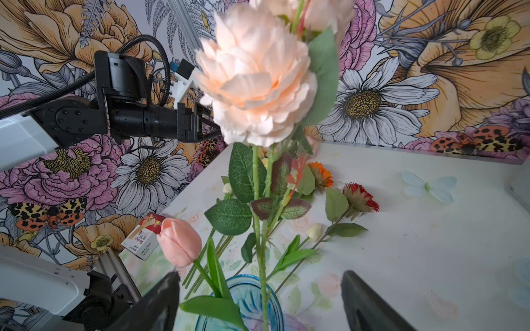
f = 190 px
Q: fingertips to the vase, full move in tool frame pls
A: left 21mm, down 122mm, forward 80mm
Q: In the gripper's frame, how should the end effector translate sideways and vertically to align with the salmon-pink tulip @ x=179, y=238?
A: left 74mm, down 36mm
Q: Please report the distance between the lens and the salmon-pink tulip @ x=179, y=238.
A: 167mm
